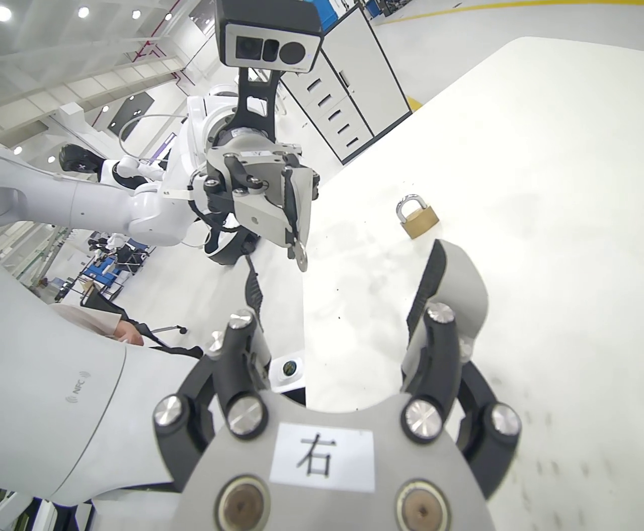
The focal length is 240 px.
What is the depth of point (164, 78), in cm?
498.8
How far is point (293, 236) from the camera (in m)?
0.160
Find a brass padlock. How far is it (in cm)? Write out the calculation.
Position in the image: (417, 219)
Endpoints: (401, 224), (428, 204)
Size in pixels = √((428 - 401)² + (224 - 204)²) = 34 px
True size ≈ 4.1 cm
Distance from the camera = focal length × true size / size in pixels = 240 × 4.1 / 34 = 28.9 cm
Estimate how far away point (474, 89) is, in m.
0.427
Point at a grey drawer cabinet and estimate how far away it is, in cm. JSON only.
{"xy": [352, 106], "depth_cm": 198.7}
